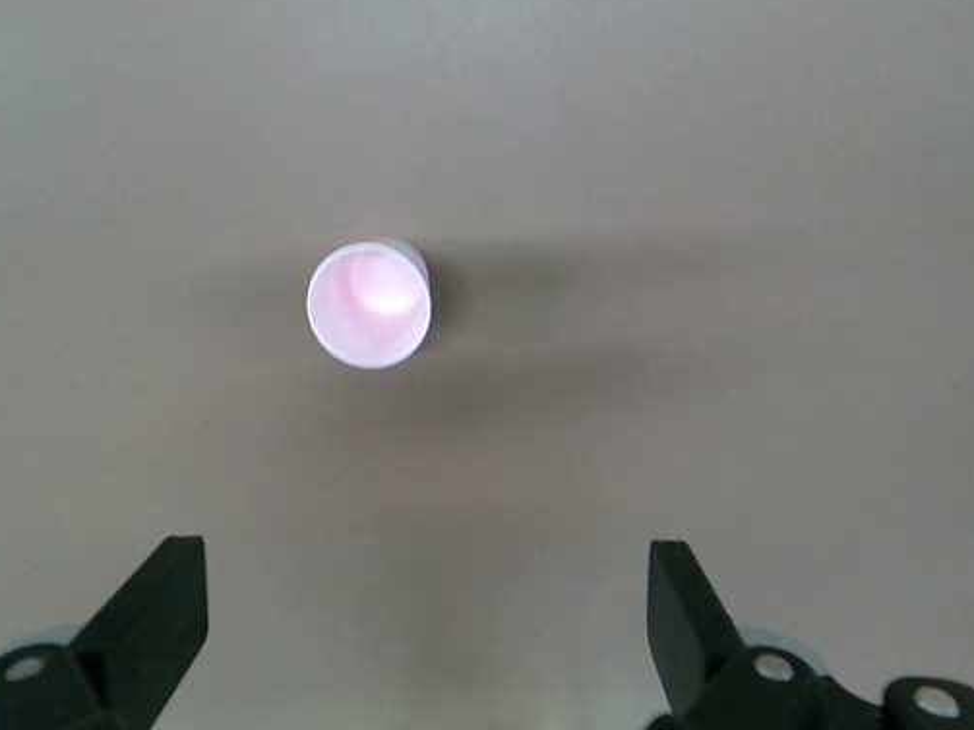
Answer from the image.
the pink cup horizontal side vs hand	left
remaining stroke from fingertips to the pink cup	0.37 m
